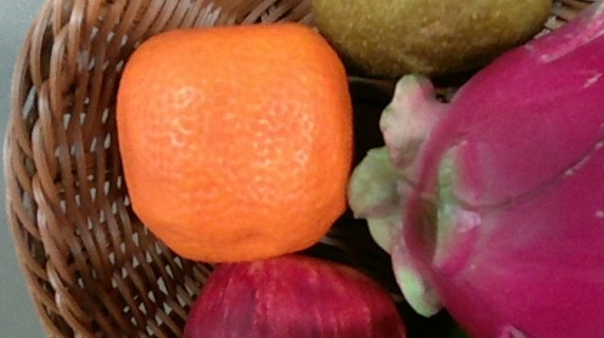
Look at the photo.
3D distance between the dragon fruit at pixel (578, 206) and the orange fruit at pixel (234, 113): 0.08 meters
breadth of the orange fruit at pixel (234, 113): 0.06 meters
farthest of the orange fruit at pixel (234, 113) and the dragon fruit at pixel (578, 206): the orange fruit
